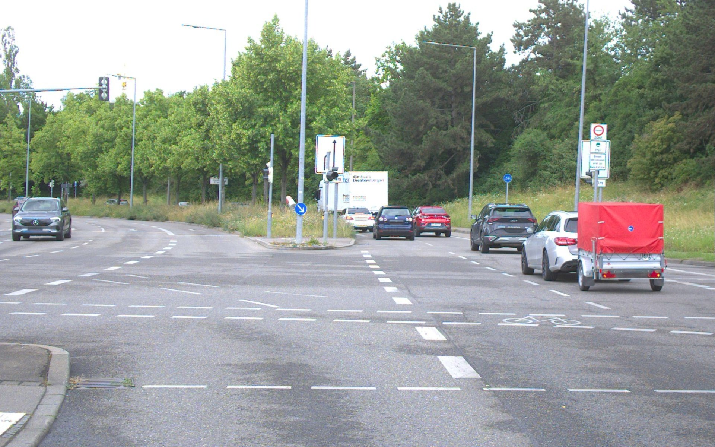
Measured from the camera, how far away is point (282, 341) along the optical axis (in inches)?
541

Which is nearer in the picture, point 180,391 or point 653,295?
point 180,391

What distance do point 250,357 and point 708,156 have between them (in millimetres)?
62866

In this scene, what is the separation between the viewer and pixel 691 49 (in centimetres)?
6991

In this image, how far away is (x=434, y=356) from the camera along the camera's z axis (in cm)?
1261

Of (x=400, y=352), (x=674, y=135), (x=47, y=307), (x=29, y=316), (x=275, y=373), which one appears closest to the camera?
(x=275, y=373)

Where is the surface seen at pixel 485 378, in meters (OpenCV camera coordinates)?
(1.13, 1.37, 11.03)

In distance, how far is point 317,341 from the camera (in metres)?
13.8

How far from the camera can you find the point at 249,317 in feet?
54.7

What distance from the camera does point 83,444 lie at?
7951 millimetres

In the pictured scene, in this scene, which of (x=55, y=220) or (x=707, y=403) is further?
(x=55, y=220)

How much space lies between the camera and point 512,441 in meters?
8.12

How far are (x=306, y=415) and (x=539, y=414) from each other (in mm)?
1701

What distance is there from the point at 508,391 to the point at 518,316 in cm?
719

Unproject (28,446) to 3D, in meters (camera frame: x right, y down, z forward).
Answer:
(-1.97, 1.36, 7.67)

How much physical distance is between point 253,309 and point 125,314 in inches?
76.0

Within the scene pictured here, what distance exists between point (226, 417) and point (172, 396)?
103cm

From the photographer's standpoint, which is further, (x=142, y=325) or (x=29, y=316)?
(x=29, y=316)

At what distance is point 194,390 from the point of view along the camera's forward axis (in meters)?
10.1

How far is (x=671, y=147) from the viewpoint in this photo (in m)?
71.0

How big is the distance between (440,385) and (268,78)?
53174 millimetres

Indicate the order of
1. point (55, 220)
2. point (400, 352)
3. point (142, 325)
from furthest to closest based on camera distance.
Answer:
point (55, 220), point (142, 325), point (400, 352)

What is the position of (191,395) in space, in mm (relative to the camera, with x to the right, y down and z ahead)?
(-1272, 1357, 9900)
